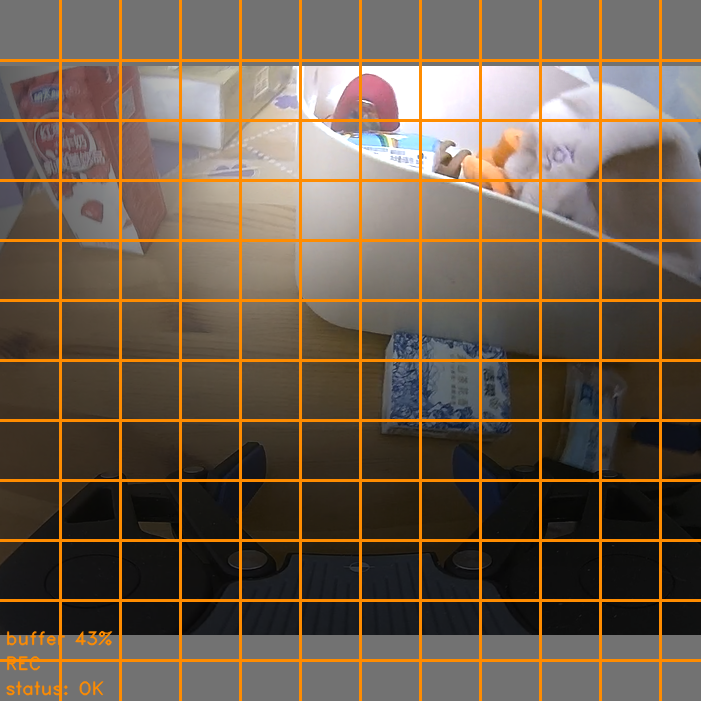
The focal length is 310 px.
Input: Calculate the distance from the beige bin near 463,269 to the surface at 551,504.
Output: Approximately 86 millimetres.
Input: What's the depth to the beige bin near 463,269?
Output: Approximately 106 millimetres.
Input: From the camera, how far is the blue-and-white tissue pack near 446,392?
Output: Approximately 140 millimetres.
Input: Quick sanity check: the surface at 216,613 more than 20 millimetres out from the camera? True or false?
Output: True.
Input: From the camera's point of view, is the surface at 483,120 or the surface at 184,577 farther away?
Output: The surface at 483,120.
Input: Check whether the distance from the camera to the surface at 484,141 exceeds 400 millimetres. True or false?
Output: False.
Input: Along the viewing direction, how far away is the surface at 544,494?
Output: Approximately 70 millimetres.
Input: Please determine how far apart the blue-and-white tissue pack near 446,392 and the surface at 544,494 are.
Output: Approximately 74 millimetres.
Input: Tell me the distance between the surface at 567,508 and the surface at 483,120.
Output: Approximately 250 millimetres.
